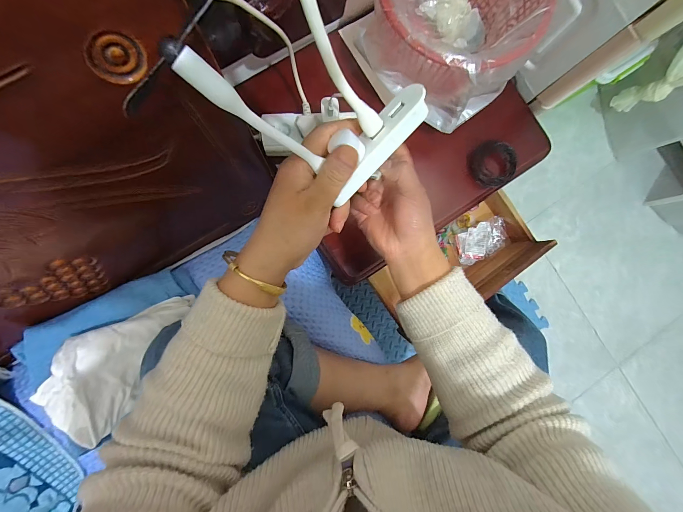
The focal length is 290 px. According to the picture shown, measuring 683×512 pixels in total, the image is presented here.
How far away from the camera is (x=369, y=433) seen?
36.6 centimetres

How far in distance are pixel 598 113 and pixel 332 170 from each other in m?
1.33

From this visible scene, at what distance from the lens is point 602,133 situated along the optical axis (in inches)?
41.28

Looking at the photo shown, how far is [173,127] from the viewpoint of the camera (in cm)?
27.1

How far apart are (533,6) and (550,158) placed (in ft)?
2.69

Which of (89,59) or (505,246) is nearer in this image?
(89,59)

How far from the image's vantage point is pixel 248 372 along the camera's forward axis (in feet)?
0.84

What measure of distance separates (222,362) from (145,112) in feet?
0.72

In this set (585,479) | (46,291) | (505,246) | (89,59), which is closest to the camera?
(89,59)

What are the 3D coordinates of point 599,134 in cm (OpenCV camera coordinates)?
(93.1, -44.1, 104.9)

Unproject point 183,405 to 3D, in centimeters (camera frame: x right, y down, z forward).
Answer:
(-12.5, 11.8, 23.0)

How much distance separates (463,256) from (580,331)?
27.12 inches

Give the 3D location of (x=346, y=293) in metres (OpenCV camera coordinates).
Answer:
(0.015, 0.119, 0.921)

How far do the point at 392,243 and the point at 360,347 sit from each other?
27.0cm

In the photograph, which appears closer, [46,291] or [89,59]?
[89,59]

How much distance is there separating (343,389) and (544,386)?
0.26m

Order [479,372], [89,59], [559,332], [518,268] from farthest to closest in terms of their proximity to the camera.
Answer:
[559,332] → [518,268] → [479,372] → [89,59]

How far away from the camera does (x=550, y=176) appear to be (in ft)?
3.47

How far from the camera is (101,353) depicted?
0.36 meters

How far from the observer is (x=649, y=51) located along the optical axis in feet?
2.70

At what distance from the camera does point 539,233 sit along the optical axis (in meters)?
1.07

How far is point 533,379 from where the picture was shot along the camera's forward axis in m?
0.27

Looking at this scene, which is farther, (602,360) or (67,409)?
(602,360)
